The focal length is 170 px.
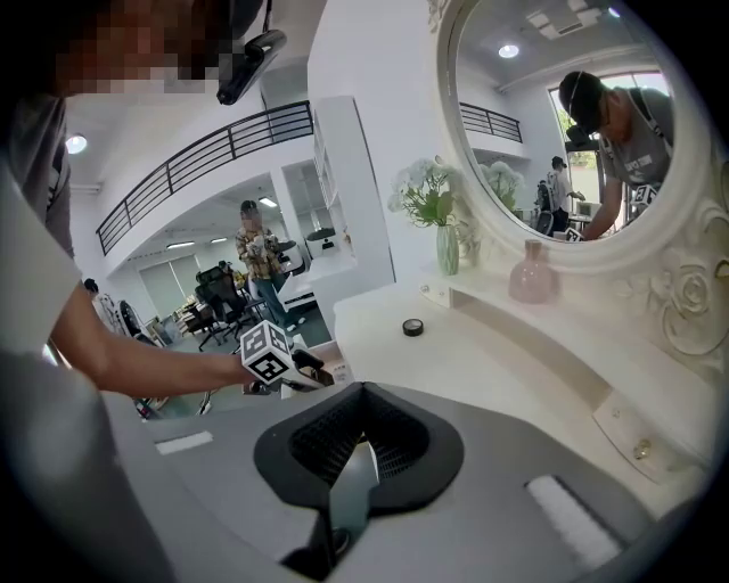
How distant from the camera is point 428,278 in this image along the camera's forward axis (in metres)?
0.470

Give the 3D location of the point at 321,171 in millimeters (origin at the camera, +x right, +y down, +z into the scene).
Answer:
(-388, -1139, 1352)

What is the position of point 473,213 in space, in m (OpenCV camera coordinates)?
(0.270, -0.204, 0.361)

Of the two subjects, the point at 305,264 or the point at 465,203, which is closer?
the point at 465,203

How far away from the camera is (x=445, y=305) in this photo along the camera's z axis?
1.476 ft

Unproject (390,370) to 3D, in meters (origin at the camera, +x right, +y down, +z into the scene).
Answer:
(0.050, 0.145, 0.316)

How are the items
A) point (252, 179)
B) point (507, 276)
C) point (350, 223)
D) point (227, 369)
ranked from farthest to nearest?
point (252, 179) → point (350, 223) → point (507, 276) → point (227, 369)

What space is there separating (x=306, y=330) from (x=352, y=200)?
5.274 ft

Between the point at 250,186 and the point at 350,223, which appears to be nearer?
the point at 350,223

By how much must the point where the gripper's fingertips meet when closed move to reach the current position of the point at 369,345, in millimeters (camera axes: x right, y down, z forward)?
(20, 65, 293)

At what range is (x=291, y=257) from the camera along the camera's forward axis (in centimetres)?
228.4

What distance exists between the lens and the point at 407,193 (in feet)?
1.104

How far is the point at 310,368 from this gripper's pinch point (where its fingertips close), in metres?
0.350

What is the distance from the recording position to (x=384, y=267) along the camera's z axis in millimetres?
1220

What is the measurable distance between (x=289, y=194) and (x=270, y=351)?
3176mm

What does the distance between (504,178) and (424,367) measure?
550mm

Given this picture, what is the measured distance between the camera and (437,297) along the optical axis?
1.532ft

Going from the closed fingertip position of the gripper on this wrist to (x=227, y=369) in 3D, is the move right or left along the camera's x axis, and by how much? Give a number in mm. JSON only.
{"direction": "left", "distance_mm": 225}

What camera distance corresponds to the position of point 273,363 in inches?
10.20

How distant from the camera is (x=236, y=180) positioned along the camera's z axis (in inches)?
90.09

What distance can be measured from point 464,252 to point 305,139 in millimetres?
3405

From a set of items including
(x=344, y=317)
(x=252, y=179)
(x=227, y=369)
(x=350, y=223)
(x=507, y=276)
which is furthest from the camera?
(x=252, y=179)

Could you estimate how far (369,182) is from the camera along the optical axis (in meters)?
0.996

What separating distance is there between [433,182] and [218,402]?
2229 millimetres

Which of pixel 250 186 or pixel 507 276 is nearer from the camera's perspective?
pixel 507 276

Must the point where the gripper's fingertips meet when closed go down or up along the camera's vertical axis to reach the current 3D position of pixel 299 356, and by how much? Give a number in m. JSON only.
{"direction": "down", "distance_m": 0.090}

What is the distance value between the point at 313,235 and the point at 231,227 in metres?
3.032
